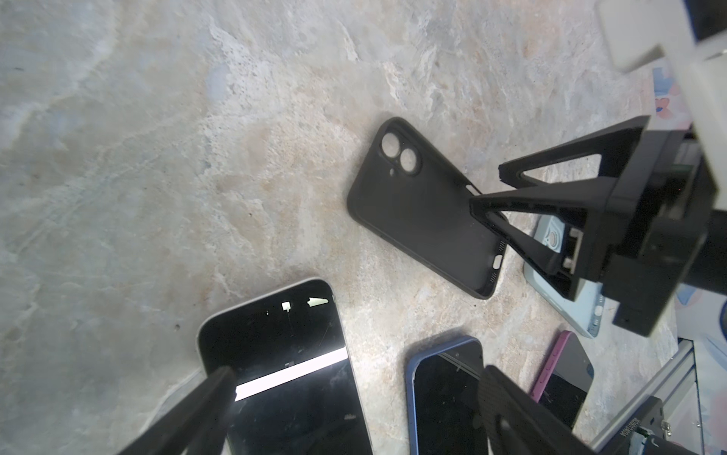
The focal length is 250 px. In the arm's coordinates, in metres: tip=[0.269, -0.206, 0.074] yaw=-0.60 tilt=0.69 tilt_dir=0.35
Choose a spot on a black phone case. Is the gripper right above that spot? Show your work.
Black phone case: at (412, 207)
Going straight down, the gripper lands at: (312, 338)
Gap right in the picture ≈ 0.078 m
Gap up in the picture ≈ 0.076 m
Picture right, in the arm's axes = (cos(yaw), sin(yaw)) = (cos(-0.60), sin(-0.60)) = (0.825, -0.565)
Picture up, in the arm's axes = (-sin(yaw), cos(yaw)) = (0.565, 0.825)
Move = gap right * picture right + gap up * picture up = 0.078 * (0.825, -0.565) + 0.076 * (0.565, 0.825) = (0.107, 0.019) m
Target = tip + move = (0.269, -0.206) + (0.107, 0.019) = (0.376, -0.187) m
Length of the move = sqrt(0.107^2 + 0.019^2) = 0.109 m
Lined up (within 0.02 m)? 0.109 >= 0.02, so no
